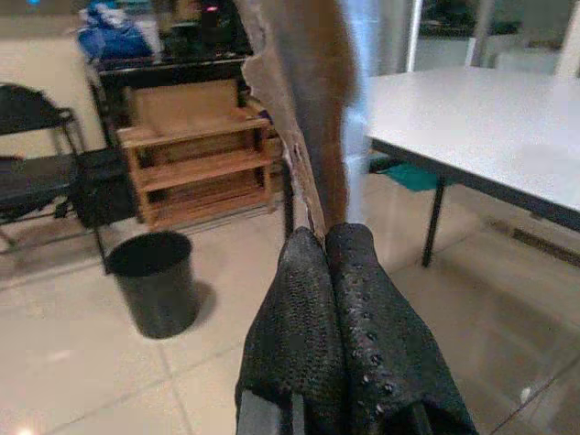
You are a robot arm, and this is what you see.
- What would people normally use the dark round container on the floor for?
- Holding rubbish
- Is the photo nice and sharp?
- No, it looks rather soft and grainy, and the background is blurry.
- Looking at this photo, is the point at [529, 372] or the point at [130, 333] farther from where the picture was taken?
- The point at [130, 333] is the farther one.
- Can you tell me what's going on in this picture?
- A gripper with dark, textured fingers holds a torn brown piece of material in a tiled room with a white table, a wooden rack, a folding chair and a dark bin.
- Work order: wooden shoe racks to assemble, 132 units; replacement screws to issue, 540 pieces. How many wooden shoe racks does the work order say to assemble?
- The work order says to assemble 132 units.
